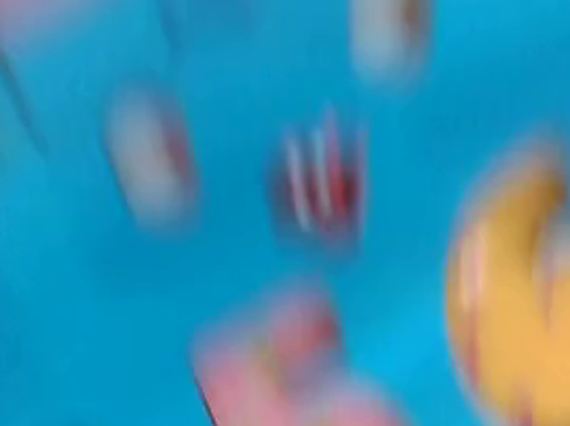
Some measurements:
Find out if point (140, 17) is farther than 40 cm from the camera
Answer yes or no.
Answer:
No
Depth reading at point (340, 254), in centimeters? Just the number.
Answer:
19.4
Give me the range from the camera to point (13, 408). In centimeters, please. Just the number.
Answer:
19.1
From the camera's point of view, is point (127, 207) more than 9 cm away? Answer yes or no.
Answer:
Yes
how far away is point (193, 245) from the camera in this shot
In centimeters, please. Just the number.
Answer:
19.4
